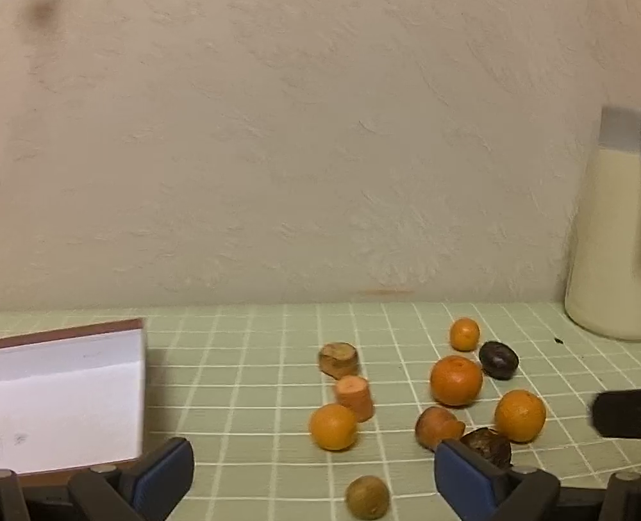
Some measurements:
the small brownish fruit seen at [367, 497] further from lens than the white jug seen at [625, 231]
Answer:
no
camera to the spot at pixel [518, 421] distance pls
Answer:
About 31.5 centimeters.
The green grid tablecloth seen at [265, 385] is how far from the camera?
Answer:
Looks like 40.8 centimeters.
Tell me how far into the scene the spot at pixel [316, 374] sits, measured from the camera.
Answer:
I'd estimate 42.8 centimeters.
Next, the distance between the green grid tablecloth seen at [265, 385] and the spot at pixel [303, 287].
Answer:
Straight line: 21.3 centimeters.
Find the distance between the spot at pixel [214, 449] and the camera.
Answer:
Roughly 32.3 centimeters.
